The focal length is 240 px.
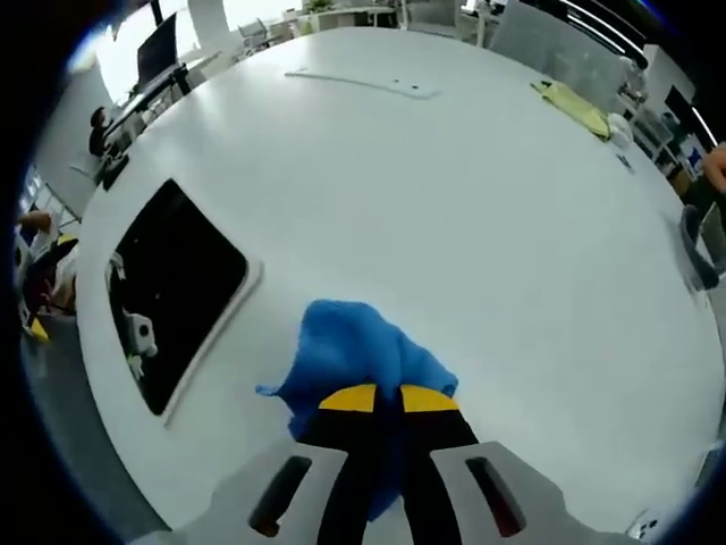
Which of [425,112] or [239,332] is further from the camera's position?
[425,112]

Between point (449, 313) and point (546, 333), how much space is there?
0.247 ft

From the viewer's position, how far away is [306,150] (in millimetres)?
199

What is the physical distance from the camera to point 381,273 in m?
0.151

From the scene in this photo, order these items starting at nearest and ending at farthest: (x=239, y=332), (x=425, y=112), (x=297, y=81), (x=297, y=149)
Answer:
(x=239, y=332)
(x=297, y=149)
(x=425, y=112)
(x=297, y=81)

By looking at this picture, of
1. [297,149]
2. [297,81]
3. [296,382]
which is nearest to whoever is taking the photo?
[296,382]

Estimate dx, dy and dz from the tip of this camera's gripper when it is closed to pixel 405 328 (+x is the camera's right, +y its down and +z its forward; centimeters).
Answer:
(0.4, -2.5, 1.0)

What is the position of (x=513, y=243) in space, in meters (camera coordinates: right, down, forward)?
(0.102, -0.026, 0.159)

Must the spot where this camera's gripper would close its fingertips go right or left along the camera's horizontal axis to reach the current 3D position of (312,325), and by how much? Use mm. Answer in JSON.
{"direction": "left", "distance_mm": 47}

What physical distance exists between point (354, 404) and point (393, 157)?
0.191m

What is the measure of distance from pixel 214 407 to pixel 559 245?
291 mm

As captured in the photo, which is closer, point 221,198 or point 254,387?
point 254,387

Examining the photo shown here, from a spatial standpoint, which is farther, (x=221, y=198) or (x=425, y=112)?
(x=425, y=112)

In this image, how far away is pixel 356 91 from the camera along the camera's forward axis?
0.252 metres

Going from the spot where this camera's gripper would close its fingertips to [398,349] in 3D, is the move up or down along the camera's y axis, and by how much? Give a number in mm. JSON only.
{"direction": "up", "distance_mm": 20}

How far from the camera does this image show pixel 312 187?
17.9cm

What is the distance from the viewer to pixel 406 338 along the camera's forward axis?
120 millimetres

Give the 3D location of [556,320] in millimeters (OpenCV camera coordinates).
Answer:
(129, 31, 136)

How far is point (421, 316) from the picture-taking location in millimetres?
140

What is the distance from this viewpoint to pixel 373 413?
79 mm

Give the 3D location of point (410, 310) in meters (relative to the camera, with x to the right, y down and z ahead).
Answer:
(0.019, 0.020, 0.142)

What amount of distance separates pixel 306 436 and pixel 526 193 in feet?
0.776

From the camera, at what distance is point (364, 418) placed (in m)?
0.075

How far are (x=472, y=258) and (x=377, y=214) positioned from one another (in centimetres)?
7.4

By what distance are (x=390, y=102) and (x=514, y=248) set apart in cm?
22.5

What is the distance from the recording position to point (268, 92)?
0.898ft

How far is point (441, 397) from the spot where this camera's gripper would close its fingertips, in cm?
4.2
